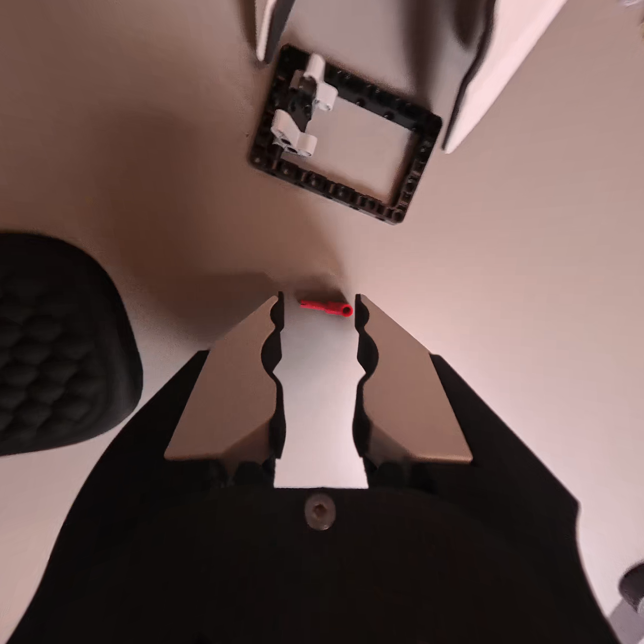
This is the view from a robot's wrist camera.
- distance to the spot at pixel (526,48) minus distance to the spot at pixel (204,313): -65 millimeters
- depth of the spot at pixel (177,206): 151 millimeters
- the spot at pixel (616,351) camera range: 180 millimeters
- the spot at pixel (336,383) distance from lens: 179 millimeters
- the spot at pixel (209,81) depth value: 139 millimeters
